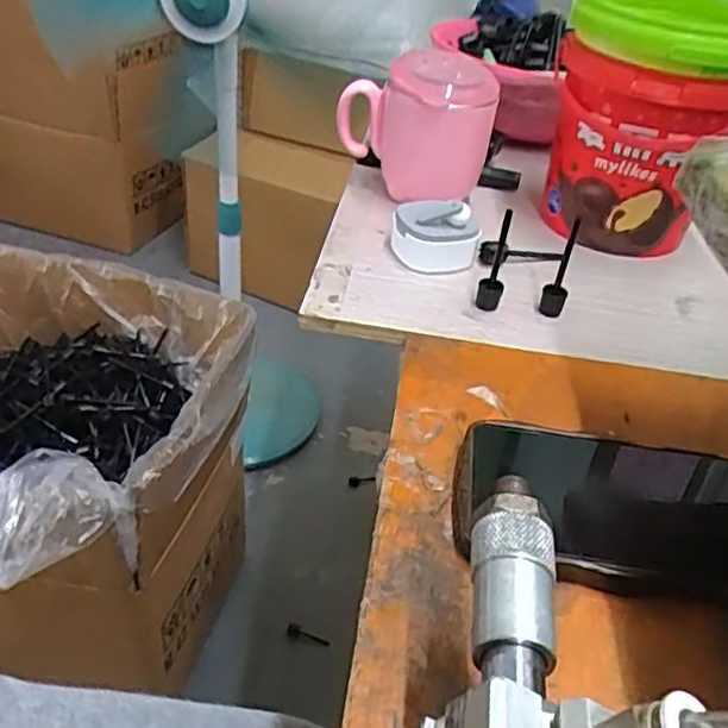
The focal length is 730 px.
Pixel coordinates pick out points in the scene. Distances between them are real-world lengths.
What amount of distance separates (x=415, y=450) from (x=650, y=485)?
0.134 metres

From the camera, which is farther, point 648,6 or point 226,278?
point 226,278

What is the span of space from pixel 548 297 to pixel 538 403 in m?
0.093

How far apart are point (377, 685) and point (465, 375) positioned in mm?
176

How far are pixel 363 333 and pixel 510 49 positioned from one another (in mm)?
370

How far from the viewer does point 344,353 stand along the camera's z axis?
4.918 ft

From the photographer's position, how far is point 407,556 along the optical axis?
0.955ft

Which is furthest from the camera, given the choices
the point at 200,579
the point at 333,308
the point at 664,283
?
the point at 200,579

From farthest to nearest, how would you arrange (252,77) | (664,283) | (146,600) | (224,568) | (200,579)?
(252,77)
(224,568)
(200,579)
(146,600)
(664,283)

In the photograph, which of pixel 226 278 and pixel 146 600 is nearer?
pixel 146 600

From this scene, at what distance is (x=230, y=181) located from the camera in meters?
1.108

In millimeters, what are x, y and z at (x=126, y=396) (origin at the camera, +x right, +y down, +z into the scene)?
(-289, 40, 887)

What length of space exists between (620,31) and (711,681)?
377 millimetres

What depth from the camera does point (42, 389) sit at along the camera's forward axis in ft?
2.805

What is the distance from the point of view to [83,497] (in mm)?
622

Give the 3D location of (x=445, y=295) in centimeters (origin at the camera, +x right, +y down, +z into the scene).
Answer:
(5.1, -4.2, 45.2)

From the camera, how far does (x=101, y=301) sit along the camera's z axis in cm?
95.4

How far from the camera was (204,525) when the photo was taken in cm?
86.1

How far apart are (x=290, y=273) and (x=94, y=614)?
1.012 meters

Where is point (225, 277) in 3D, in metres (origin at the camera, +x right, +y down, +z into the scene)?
(-0.236, -0.147, 1.240)

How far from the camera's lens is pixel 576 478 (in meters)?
0.393

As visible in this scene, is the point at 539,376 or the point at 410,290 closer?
the point at 539,376

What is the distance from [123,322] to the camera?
3.145ft
